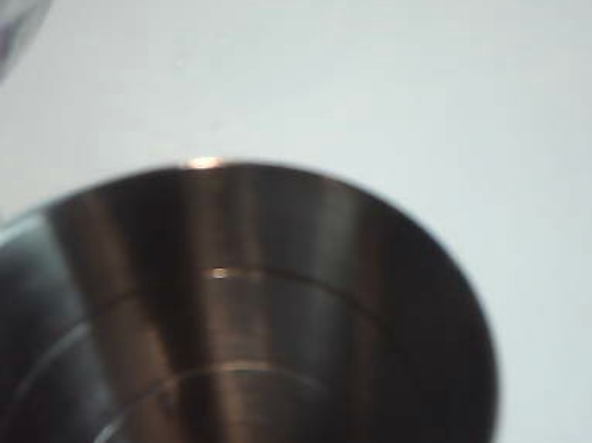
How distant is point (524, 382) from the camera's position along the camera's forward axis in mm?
230

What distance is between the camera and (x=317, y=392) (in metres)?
0.126

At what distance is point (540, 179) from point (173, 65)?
0.173 meters

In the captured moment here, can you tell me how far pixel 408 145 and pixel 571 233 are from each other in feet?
0.249

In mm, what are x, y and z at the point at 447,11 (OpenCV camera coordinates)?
(82, -113, 371)

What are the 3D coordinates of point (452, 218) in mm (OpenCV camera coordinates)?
(62, -1, 275)

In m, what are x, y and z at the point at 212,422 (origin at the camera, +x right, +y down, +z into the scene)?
(-0.015, 0.036, 0.128)

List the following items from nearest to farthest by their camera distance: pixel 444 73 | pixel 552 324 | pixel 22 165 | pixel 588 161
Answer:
pixel 552 324 < pixel 22 165 < pixel 588 161 < pixel 444 73

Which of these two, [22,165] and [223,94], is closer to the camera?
[22,165]

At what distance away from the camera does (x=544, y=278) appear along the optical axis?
25.8cm

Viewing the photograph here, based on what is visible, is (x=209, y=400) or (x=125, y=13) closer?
(x=209, y=400)

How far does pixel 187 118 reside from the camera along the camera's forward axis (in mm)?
304

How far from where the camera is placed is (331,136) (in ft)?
0.989

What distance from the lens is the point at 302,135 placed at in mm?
301

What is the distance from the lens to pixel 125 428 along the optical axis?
0.121 meters

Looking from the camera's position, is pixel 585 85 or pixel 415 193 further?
pixel 585 85

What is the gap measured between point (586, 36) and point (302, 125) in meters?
0.172

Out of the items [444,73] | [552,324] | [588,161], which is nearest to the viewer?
[552,324]

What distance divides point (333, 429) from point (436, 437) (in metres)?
0.019

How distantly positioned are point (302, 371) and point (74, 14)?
0.279m

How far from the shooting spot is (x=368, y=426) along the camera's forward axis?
0.124m

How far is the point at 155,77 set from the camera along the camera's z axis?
1.051 ft

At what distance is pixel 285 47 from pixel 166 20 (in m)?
0.061
